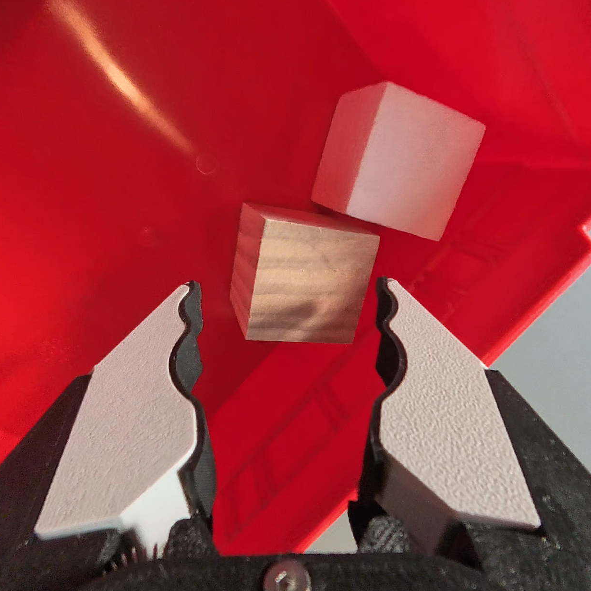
point (130,223) vs point (588,387) nearer camera - Point (130,223).
distance from camera to point (590,186) - 5.7 in.
camera range to point (206,147) - 7.2 in.
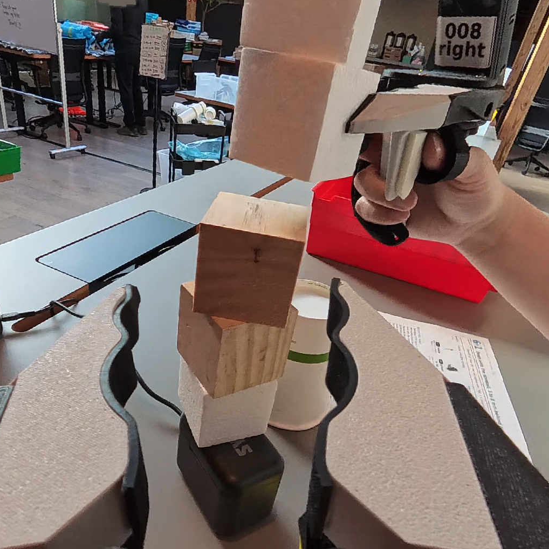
point (390,87) vs point (426,293) nearer camera - Point (390,87).
distance from camera to point (294,40) - 7.8 in.
camera range to point (313,377) - 14.0 in.
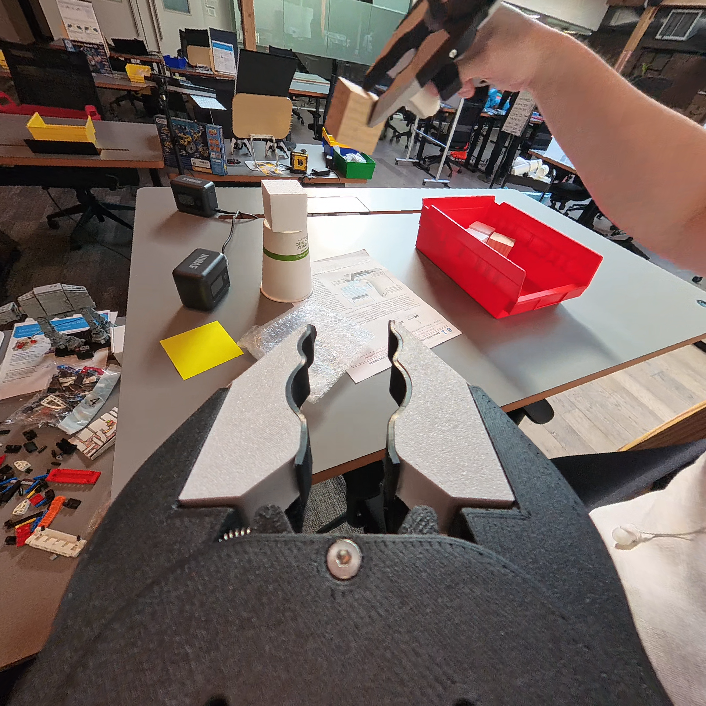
point (344,523) vs point (470,107) nearer camera - Point (344,523).
distance from camera to point (72,399) - 26.0 in.
camera range to point (121,117) - 177.0 in.
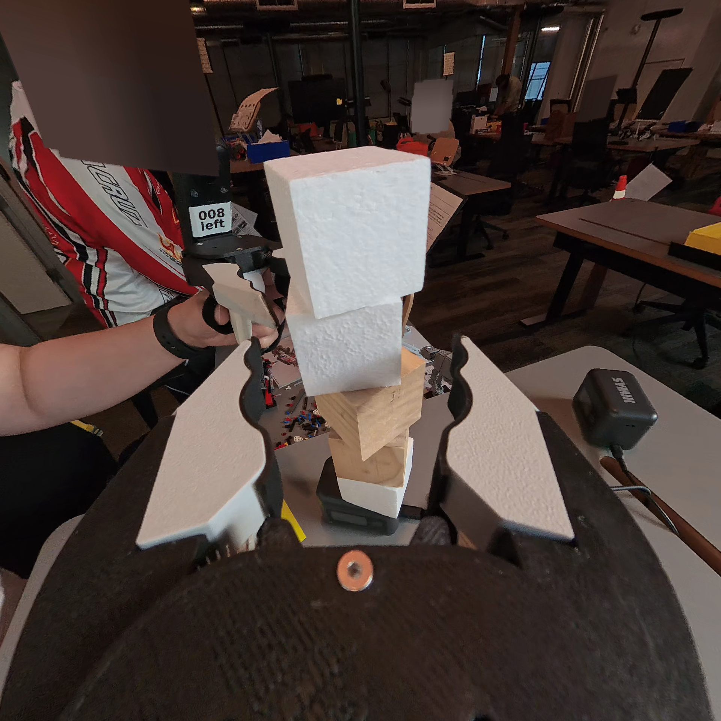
point (635,180) vs point (411,420) nearer camera - Point (411,420).
distance from camera to point (404,402) - 7.0 in.
camera range to point (8,359) - 13.9 in.
